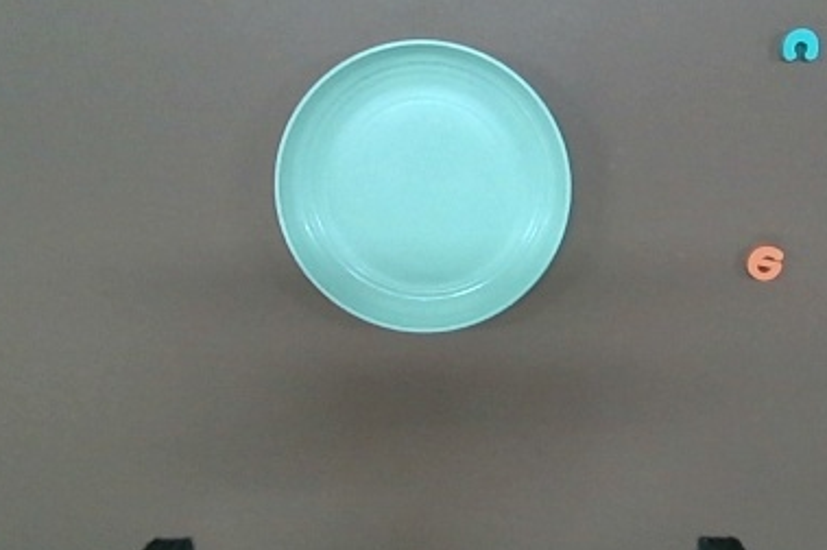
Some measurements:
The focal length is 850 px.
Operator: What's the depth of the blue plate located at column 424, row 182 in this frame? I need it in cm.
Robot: 58.3 centimetres
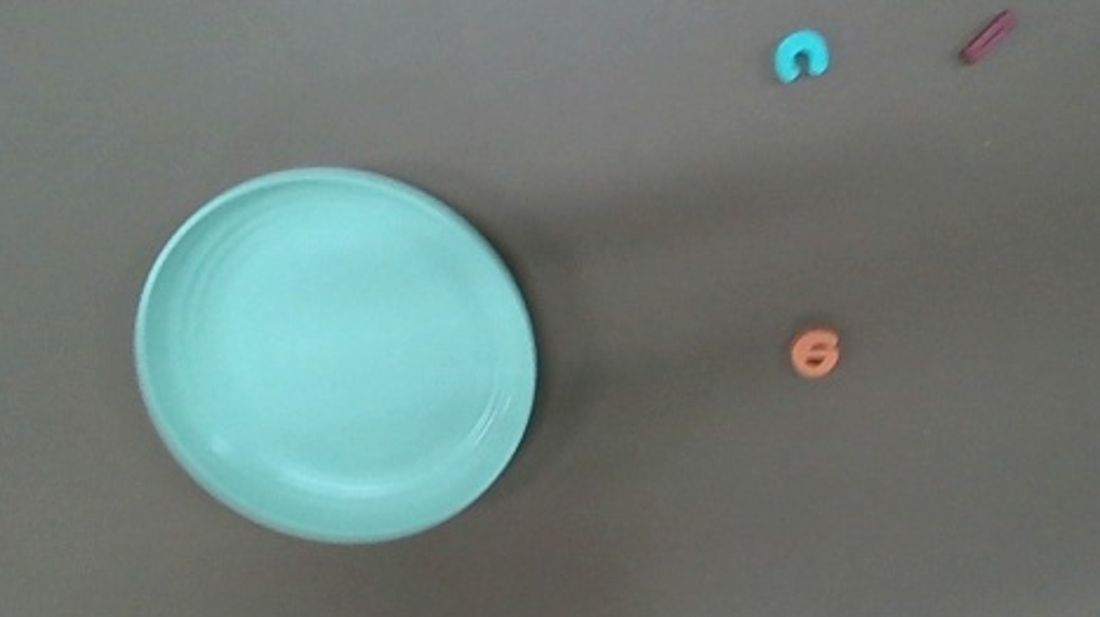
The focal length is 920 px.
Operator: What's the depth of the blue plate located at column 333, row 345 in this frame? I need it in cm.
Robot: 47.4 centimetres
